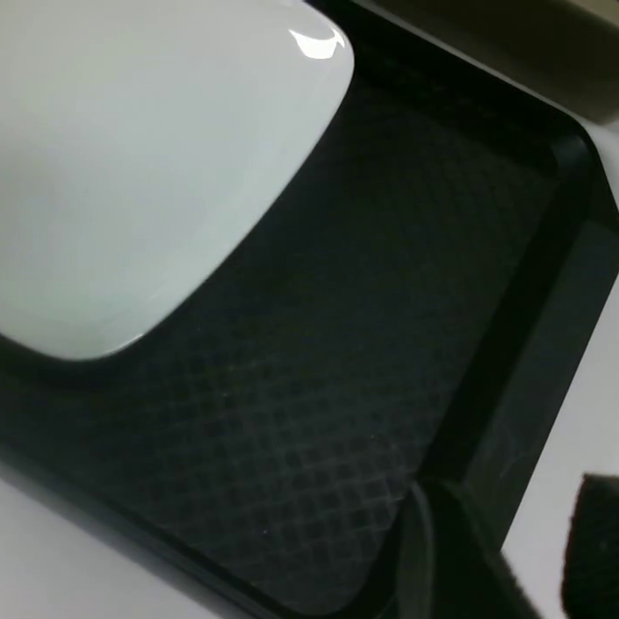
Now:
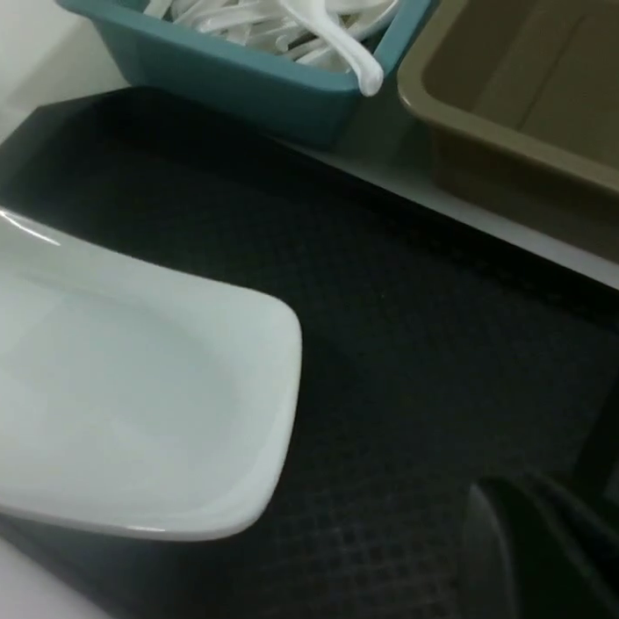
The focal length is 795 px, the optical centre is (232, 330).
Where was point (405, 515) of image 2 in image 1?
[326, 347]
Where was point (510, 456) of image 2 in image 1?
[438, 285]
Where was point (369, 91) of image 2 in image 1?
out of view
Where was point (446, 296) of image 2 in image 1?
[376, 110]
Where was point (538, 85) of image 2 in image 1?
out of view
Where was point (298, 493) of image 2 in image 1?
[212, 325]
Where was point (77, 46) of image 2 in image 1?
out of view
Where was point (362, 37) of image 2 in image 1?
out of view
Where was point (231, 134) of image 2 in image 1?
out of view
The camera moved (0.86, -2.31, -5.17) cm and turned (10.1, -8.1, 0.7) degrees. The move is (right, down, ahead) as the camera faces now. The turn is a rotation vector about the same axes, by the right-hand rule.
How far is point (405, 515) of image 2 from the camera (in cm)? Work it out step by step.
Match in image 1: (326, 347)
Lens distortion: small
Without the rotation = (326, 347) rotated by (-10.1, 8.1, -0.7) degrees = (447, 490)
Parallax in x = 447 − 405 = 42 px
Pixels from centre = 447 − 232 = 215 px
Depth = (focal length × move right − pixels from centre × move ahead) / parallax = (795 × 0.86 − 215 × (-5.17)) / 42 = (683.7 − (-1111.55)) / 42 = 1795.25 / 42 = 42.7 cm
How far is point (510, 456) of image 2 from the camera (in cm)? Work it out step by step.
Match in image 1: (438, 285)
Lens distortion: small
Without the rotation = (438, 285) rotated by (-10.1, 8.1, -0.7) degrees = (565, 424)
Parallax in x = 565 − 510 = 55 px
Pixels from centre = 565 − 232 = 333 px
Depth = (focal length × move right − pixels from centre × move ahead) / parallax = (795 × 0.86 − 333 × (-5.17)) / 55 = (683.7 − (-1721.61)) / 55 = 2405.31 / 55 = 43.7 cm
